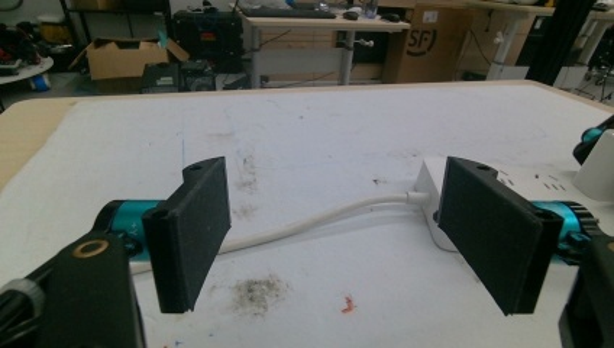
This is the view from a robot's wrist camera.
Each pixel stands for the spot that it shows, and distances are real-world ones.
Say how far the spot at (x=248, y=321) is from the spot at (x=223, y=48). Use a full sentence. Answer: The vector from the spot at (x=248, y=321) to the spot at (x=223, y=48) has a length of 2.769 meters.
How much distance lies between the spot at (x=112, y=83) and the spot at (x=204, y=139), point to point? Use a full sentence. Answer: The straight-line distance between the spot at (x=112, y=83) and the spot at (x=204, y=139) is 2.195 meters.
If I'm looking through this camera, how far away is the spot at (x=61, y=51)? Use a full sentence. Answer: The scene depth at the spot at (x=61, y=51) is 2.499 meters.
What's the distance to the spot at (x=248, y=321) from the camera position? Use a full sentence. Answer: The camera is separated from the spot at (x=248, y=321) by 0.173 meters.
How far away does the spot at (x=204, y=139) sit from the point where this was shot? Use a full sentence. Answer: Seen from the camera, the spot at (x=204, y=139) lies at a depth of 0.344 meters.
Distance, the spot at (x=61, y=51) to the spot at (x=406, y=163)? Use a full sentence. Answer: distance from the spot at (x=61, y=51) to the spot at (x=406, y=163) is roughly 3.156 meters
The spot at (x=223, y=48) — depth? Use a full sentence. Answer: Looking through the camera, the spot at (x=223, y=48) is about 2.614 meters away.
